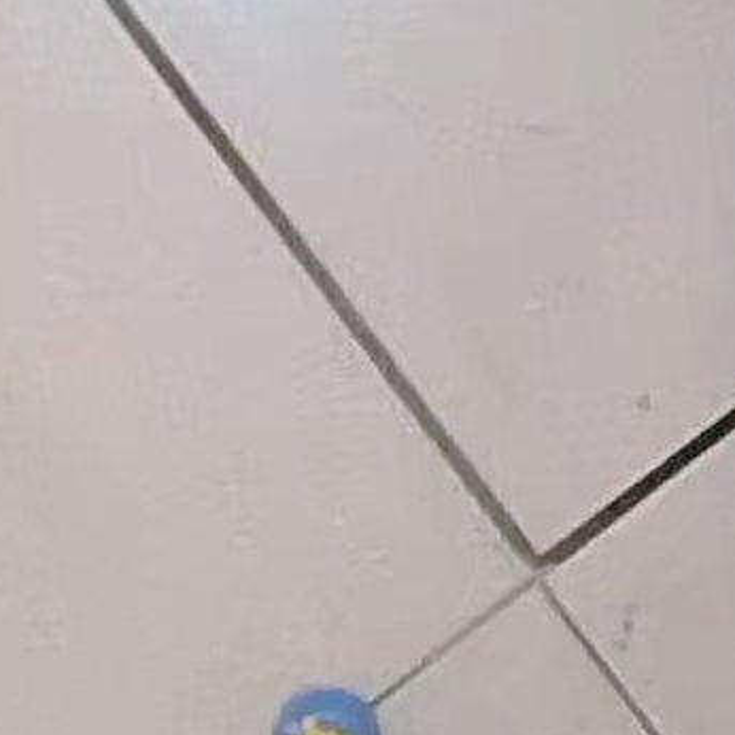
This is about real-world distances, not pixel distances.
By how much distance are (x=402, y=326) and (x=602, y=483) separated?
0.274 ft

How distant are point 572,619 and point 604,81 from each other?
0.598ft

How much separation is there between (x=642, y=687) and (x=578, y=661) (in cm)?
2.2

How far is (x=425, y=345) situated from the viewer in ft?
1.688

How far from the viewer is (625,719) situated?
0.503 meters

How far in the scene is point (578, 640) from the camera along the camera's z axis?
50.6 centimetres

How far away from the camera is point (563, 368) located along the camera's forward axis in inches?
20.16

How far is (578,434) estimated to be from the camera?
0.511 m

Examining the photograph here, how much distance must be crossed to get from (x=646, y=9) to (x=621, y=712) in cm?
23.9

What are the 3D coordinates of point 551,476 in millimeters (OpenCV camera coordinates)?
(61, 36, 511)

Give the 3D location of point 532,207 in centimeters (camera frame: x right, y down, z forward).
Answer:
(5.6, -5.4, 52.1)

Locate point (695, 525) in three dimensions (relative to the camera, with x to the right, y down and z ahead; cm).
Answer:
(10.8, 5.2, 50.9)

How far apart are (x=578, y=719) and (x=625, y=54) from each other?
0.225m

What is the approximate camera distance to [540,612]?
0.507 metres

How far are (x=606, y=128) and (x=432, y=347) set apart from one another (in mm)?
96

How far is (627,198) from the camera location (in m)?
0.519

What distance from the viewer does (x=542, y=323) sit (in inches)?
20.22

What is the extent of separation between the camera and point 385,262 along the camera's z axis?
0.519 m
